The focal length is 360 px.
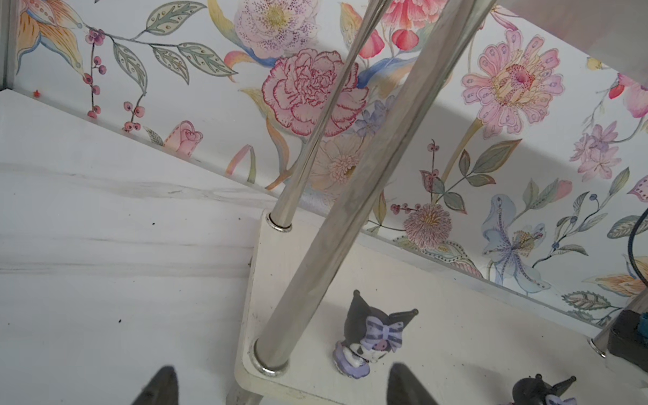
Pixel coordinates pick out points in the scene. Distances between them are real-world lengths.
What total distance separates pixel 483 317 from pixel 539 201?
13.06 inches

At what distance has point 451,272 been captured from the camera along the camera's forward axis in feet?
2.140

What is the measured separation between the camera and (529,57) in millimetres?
560

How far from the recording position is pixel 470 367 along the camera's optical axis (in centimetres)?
37.0

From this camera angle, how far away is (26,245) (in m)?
0.301

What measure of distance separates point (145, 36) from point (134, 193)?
0.224 metres

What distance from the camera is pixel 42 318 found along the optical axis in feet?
0.869

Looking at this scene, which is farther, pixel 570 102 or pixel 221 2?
pixel 570 102

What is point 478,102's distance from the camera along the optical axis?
591 millimetres

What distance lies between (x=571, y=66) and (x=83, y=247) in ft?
2.252

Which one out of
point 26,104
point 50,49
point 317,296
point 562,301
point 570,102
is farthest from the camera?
point 562,301

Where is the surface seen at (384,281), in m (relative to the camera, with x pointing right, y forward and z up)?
(0.063, 0.411, -0.079)

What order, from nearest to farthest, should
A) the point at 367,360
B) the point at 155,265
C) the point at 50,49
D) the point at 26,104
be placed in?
1. the point at 367,360
2. the point at 155,265
3. the point at 26,104
4. the point at 50,49

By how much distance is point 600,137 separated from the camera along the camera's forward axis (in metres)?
0.633

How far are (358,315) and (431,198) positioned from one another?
1.441 feet

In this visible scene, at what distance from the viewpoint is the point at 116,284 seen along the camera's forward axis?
1.047 feet

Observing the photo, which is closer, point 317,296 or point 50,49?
point 317,296

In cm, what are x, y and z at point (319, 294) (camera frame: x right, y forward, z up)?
(-0.4, 22.5, -5.2)

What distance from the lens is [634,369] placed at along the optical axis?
12.94 inches

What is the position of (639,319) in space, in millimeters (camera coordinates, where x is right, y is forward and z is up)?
(263, 343, -91)

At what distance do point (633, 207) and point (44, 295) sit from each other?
0.881m

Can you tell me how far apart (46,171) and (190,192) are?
0.548ft

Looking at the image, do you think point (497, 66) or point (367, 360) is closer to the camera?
point (367, 360)
